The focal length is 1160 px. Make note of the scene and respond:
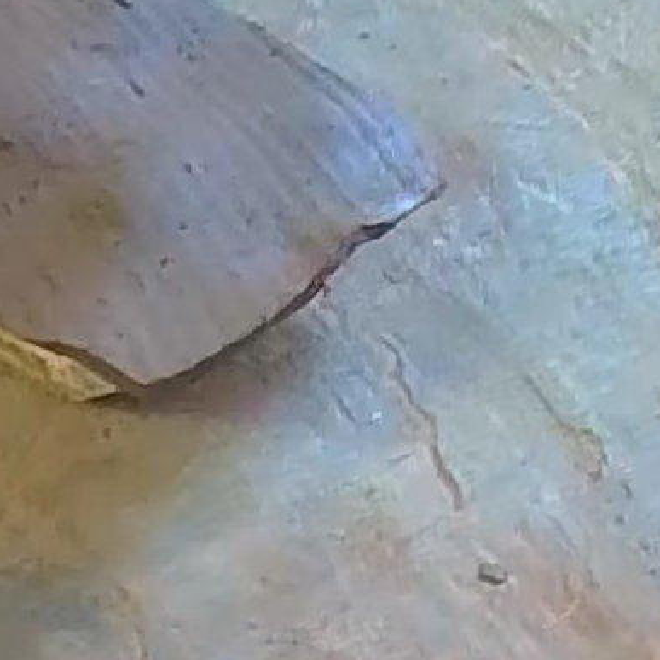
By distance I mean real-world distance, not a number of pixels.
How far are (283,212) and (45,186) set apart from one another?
0.13m

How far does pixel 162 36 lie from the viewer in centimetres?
68.5

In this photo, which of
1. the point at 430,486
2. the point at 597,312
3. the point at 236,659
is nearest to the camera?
the point at 236,659

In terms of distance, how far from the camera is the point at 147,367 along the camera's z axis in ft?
1.75

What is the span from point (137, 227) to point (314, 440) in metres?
0.14

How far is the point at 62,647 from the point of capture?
20.99 inches

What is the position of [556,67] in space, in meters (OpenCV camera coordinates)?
(0.150, -0.174, 0.772)

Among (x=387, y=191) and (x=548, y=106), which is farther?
(x=548, y=106)

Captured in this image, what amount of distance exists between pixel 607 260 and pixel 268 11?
277mm

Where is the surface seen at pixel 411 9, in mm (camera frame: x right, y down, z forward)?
(56, -218, 788)

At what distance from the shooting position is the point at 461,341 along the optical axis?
2.142 ft

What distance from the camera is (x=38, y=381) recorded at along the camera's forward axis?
597 mm

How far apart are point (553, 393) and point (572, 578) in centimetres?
10.4

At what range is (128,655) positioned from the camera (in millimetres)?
536

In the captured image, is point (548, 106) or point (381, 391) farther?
point (548, 106)

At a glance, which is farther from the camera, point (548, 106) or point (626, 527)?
point (548, 106)

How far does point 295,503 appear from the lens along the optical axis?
590 millimetres

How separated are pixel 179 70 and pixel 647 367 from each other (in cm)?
31.5

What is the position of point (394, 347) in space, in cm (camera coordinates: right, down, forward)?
(3.6, 0.9, 64.7)

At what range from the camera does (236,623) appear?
553 mm

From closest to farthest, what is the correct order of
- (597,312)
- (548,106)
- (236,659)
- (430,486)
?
(236,659), (430,486), (597,312), (548,106)

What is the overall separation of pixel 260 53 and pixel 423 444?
0.829ft

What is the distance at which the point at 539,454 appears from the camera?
621 millimetres
